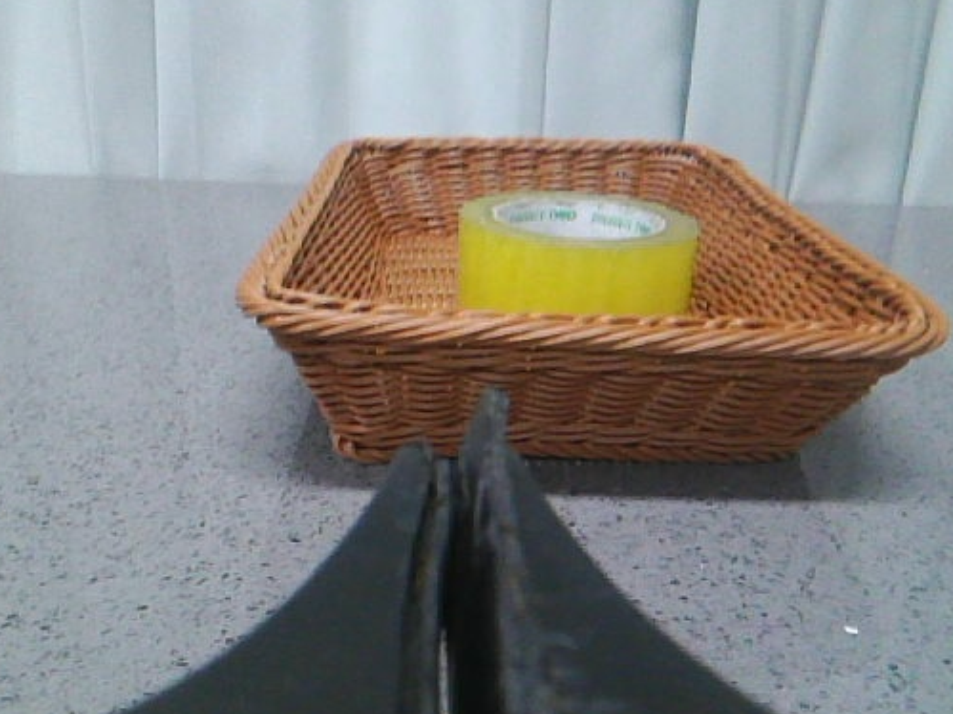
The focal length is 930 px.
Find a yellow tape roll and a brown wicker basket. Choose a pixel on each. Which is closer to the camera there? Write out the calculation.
Yellow tape roll: at (564, 252), depth: about 39.0 cm
Brown wicker basket: at (772, 357), depth: about 29.8 cm
Compare the depths: 29.8 < 39.0
Closer: brown wicker basket
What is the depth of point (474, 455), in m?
0.115
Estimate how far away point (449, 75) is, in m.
0.760
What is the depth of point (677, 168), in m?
0.597
